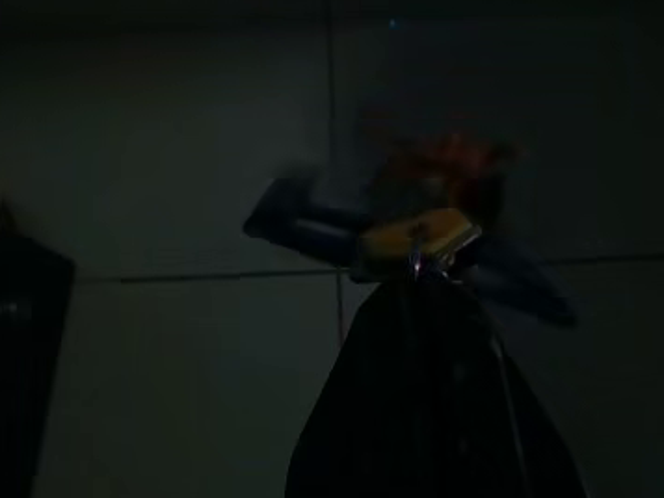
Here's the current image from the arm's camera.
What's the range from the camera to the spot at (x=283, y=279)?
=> 29 inches
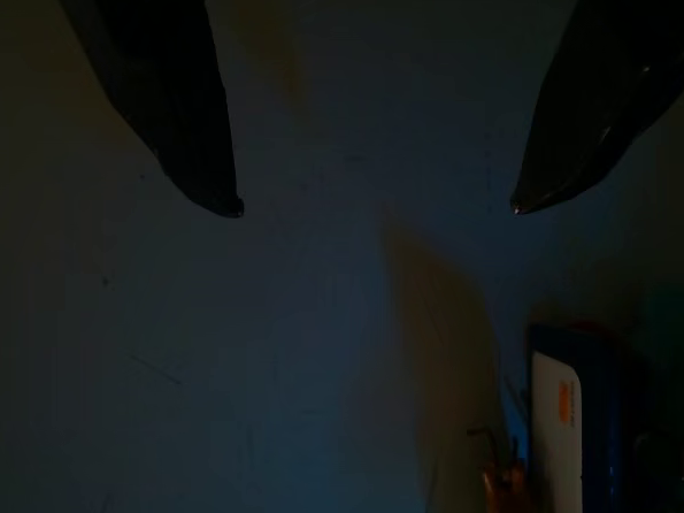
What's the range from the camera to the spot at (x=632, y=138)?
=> 3 inches
